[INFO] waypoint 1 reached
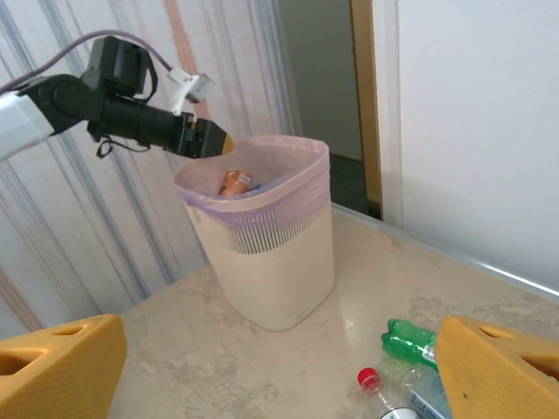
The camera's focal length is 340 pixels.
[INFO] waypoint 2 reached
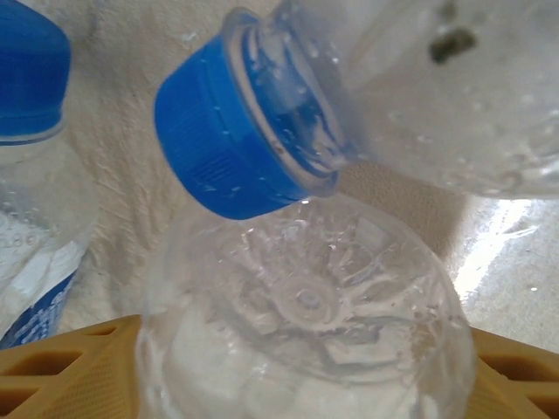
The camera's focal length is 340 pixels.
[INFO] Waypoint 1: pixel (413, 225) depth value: 91.4cm
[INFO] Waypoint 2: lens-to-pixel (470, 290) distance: 10.0cm
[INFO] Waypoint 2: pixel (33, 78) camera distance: 6.3cm
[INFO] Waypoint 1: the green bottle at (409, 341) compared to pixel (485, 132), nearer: the green bottle at (409, 341)
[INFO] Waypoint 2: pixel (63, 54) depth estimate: 6.8cm
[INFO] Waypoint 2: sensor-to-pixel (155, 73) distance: 8.5cm
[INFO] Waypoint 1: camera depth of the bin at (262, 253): 56.0cm
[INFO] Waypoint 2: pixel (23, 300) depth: 9.0cm
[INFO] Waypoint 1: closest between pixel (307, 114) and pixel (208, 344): pixel (208, 344)
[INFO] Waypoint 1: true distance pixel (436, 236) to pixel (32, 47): 94.9cm
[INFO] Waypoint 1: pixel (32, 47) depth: 60.7cm
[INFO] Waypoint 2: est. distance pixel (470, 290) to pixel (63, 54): 11.7cm
